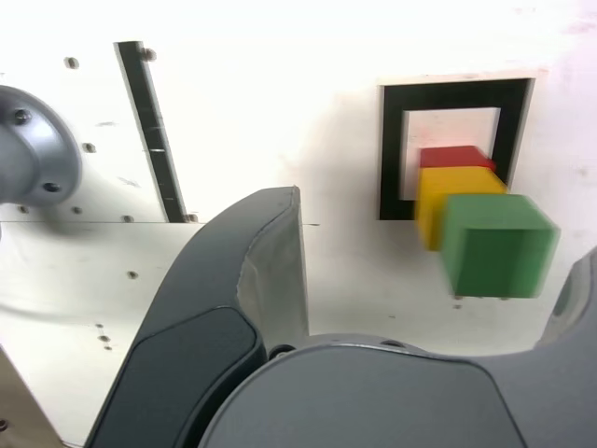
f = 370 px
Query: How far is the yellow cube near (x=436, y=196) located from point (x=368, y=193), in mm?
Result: roughly 93 mm
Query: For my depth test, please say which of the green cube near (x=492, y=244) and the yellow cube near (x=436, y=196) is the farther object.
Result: the yellow cube
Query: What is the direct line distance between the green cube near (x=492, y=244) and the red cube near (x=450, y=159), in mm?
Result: roughly 95 mm
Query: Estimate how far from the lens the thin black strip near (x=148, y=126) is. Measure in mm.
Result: roughly 292 mm
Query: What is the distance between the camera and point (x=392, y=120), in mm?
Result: roughly 264 mm
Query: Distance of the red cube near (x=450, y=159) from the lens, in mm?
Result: roughly 249 mm
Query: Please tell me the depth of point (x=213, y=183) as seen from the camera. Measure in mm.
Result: roughly 309 mm
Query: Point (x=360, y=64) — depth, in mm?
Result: roughly 249 mm
